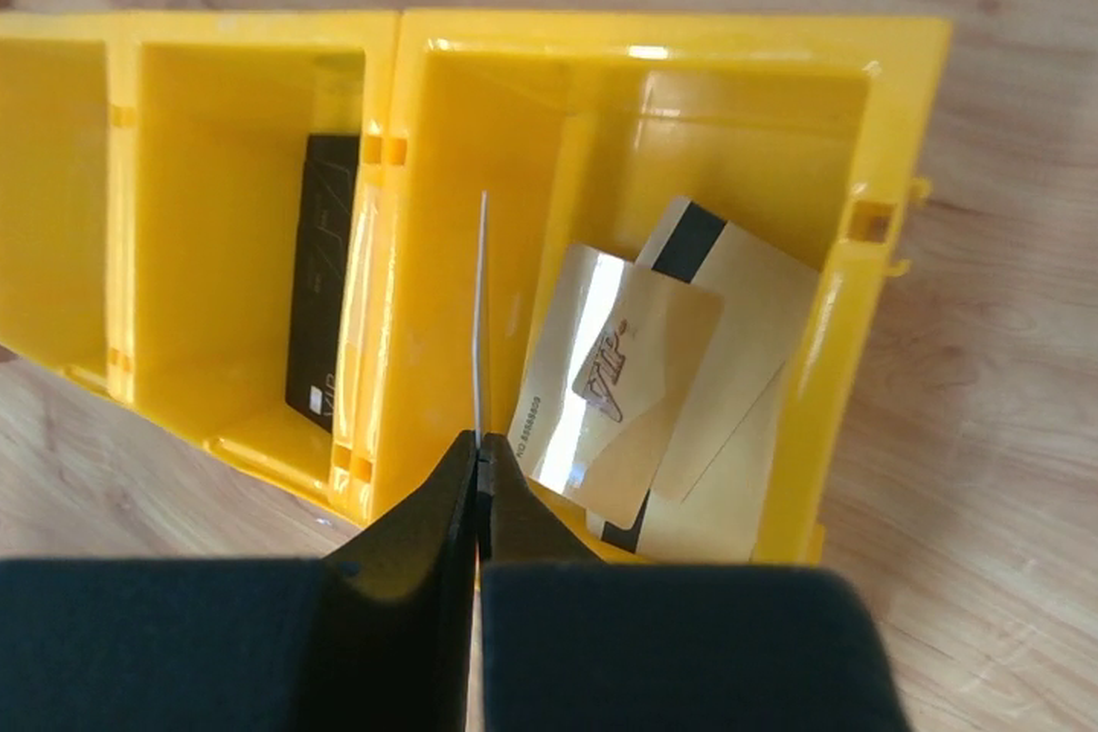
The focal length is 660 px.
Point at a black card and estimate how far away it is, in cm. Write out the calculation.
Location: (330, 148)
Edges: (306, 416), (333, 135)
Span in the image = sqrt((333 - 306)**2 + (416 - 135)**2) = 282 px
Physical span ~ 12.0 cm
Distance = focal length * physical span / span in the image = 660 * 12.0 / 282 = 28.1 cm
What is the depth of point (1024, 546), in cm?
17.8
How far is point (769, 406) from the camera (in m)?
0.195
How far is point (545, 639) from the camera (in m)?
0.031
